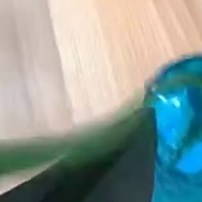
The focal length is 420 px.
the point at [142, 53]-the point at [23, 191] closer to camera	The point at [23, 191].
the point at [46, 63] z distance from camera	45 cm.
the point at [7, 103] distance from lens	44 cm.
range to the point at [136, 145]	9 cm.
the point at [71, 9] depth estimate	30 cm.
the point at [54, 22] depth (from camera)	29 cm.
